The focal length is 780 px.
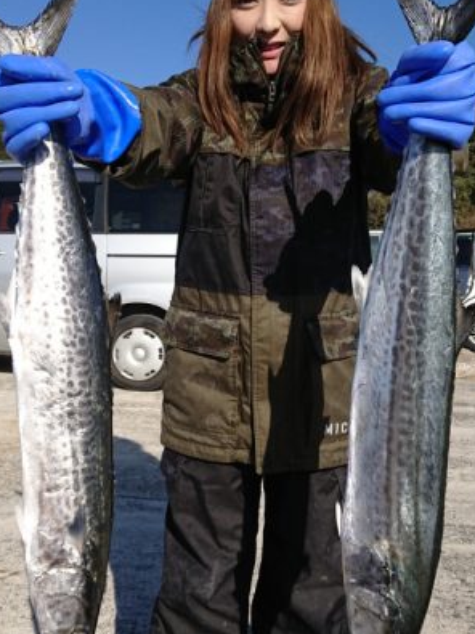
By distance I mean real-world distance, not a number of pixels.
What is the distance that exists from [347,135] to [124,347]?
19.7 ft

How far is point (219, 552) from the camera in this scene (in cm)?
231

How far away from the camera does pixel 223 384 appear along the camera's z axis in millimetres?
2271

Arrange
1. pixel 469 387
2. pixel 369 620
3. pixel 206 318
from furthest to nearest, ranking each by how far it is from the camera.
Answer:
pixel 469 387, pixel 206 318, pixel 369 620

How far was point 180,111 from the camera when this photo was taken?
91.9 inches

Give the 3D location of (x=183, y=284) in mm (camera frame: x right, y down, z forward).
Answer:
(-164, -98, 2382)

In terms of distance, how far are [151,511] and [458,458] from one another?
268 cm

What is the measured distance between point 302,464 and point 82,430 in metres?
0.65

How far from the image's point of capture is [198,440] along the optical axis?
7.49ft

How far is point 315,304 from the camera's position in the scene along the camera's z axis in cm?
229

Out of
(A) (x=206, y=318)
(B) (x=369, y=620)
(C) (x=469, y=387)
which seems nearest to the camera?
(B) (x=369, y=620)

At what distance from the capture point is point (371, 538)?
1888mm

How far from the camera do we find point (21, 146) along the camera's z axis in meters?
2.00

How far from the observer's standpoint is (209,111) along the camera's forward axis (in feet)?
7.71

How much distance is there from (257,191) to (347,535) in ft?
3.28

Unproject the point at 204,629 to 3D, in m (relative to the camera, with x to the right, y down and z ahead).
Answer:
(-0.10, 0.93, 2.31)

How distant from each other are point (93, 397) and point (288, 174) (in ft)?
2.82

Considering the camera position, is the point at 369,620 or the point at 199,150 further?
the point at 199,150

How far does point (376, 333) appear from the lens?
1.95 metres

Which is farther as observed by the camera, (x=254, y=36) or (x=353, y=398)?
(x=254, y=36)

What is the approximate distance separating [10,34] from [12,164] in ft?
20.7

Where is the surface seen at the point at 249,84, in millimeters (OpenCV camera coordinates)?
(36, -690, 2315)
